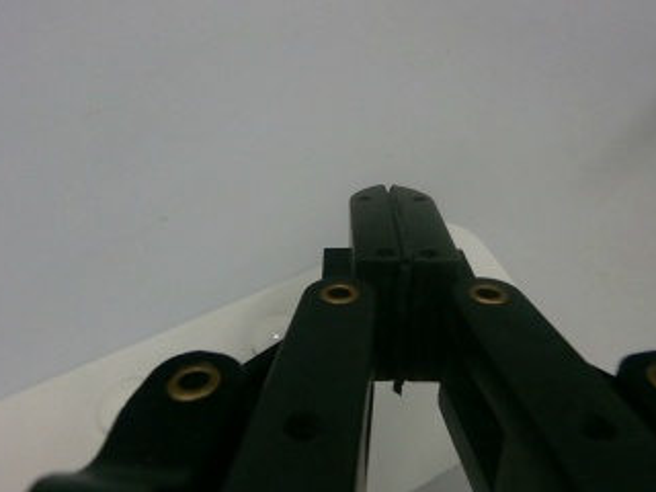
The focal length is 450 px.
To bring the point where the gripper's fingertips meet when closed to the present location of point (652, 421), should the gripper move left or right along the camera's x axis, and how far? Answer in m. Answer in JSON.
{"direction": "right", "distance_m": 0.030}

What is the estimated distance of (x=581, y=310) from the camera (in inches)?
6.47

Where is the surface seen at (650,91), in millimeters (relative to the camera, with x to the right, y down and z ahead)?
(176, -84, 229)

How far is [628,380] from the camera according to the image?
0.059 meters

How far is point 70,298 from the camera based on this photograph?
0.173m

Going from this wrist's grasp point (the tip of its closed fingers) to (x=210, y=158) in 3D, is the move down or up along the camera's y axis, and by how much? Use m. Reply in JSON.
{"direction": "up", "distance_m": 0.036}

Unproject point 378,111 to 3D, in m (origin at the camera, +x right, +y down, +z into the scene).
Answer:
(0.026, -0.068, 0.225)

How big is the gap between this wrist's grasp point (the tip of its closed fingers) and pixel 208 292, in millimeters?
90

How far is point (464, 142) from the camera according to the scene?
8.34 inches

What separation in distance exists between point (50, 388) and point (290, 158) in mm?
129

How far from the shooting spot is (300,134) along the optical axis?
0.217 m

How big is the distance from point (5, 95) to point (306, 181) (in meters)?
0.168

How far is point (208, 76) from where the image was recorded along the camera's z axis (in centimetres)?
24.4

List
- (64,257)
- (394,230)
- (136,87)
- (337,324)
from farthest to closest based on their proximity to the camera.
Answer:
(136,87), (64,257), (394,230), (337,324)

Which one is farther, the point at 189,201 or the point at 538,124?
the point at 538,124

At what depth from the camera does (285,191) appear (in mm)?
199

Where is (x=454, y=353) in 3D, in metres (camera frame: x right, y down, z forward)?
(0.022, 0.019, 0.077)

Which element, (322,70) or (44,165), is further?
(322,70)

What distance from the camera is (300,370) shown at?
0.201ft

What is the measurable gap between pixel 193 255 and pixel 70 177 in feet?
0.244

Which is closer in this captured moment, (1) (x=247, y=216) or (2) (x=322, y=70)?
(1) (x=247, y=216)

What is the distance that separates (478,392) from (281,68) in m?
0.220

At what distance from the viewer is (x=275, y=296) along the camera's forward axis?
138 mm

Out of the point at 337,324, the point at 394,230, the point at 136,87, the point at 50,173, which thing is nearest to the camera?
the point at 337,324

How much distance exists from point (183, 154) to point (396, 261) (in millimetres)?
157

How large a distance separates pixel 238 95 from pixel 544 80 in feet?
0.541

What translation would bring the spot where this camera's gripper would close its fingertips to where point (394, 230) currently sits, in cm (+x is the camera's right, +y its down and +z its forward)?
(0.2, 0.1, -1.3)
